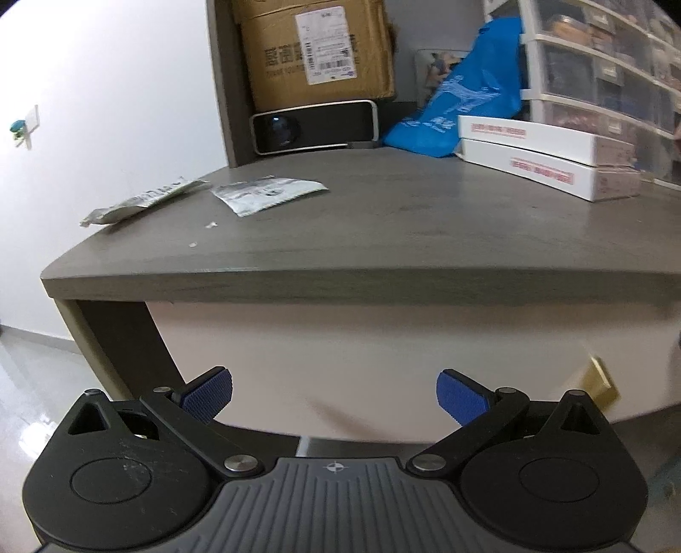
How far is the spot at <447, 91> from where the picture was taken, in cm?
42.4
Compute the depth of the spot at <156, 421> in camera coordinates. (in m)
0.075
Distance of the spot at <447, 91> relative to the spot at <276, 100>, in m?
0.282
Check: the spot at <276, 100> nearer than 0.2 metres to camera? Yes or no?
No.
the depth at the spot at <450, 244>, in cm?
12.8
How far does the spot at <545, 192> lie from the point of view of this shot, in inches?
7.7
